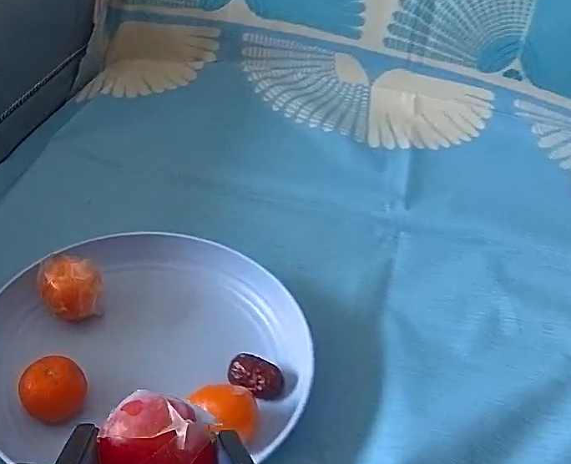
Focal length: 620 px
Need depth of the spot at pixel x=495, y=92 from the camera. 63.9 cm.
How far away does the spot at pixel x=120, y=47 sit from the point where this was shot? 66.5 cm.
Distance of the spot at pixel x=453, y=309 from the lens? 41.6 cm.
